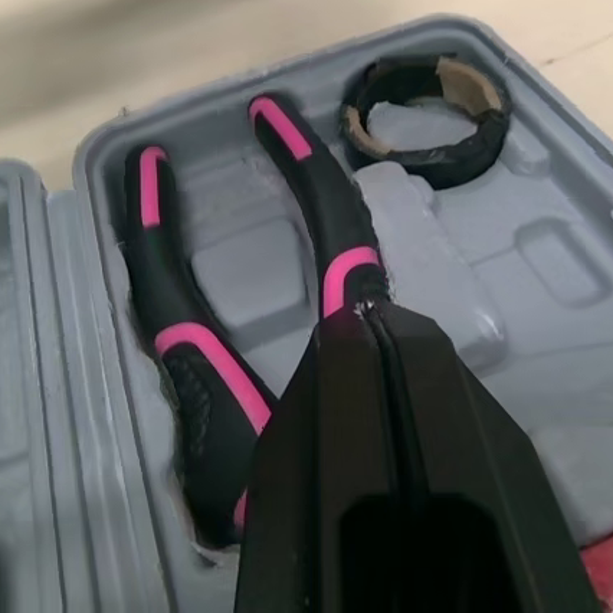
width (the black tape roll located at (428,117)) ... 4.2 centimeters
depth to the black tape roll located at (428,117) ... 14.7 centimeters
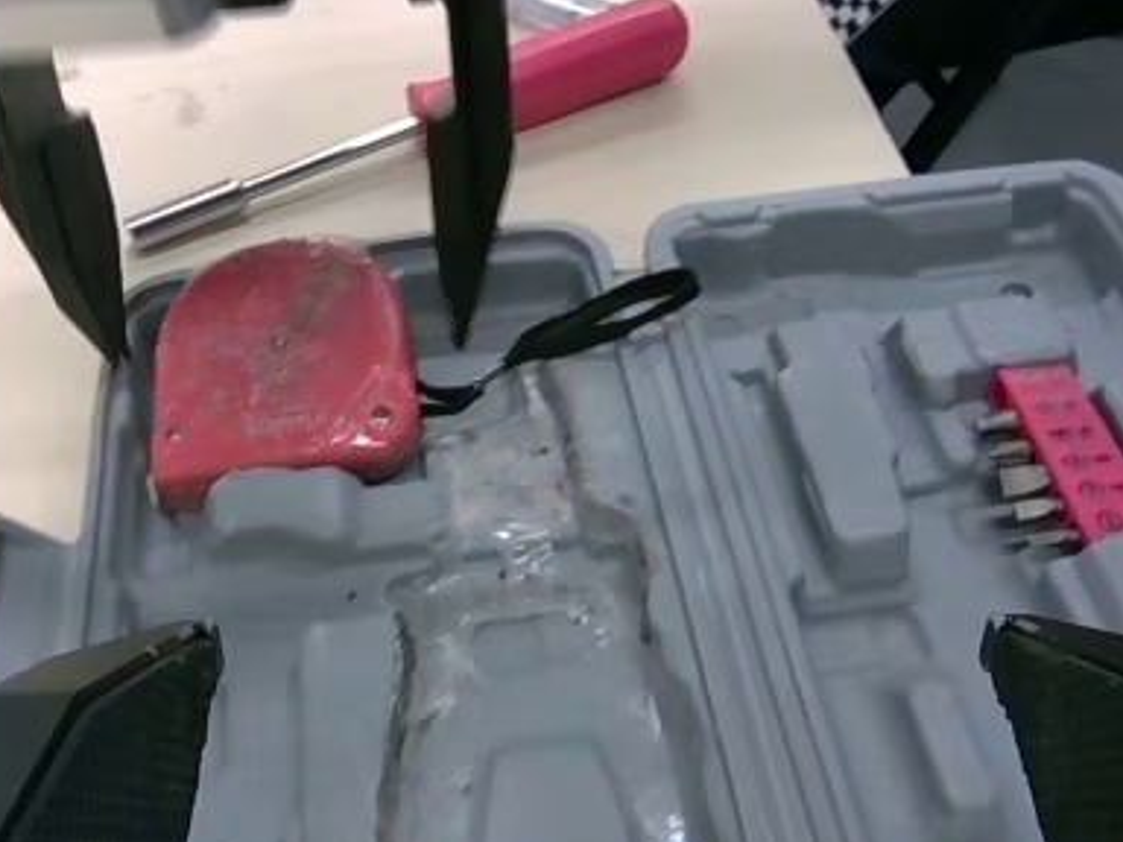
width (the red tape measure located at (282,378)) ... 5.9 centimeters
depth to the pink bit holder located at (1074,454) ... 23.2 centimeters
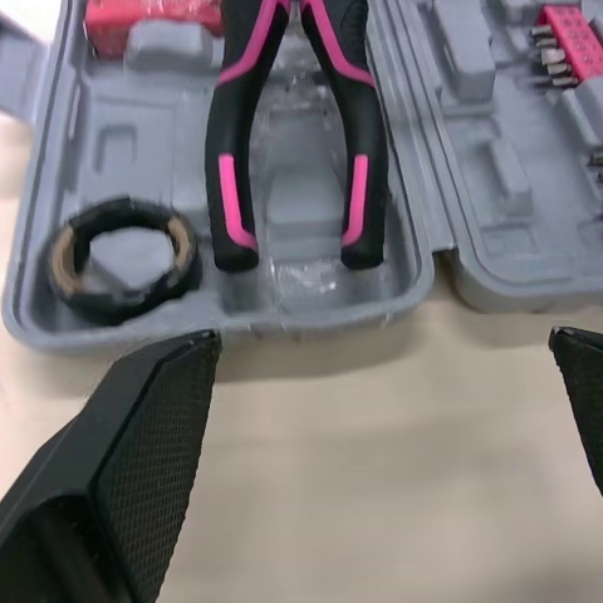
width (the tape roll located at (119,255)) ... 4.2 centimeters
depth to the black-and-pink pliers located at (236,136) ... 13.8 centimeters
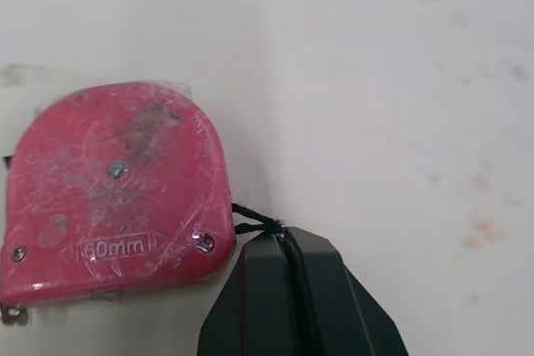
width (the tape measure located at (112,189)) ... 5.2 centimeters
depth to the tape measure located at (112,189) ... 9.0 centimeters
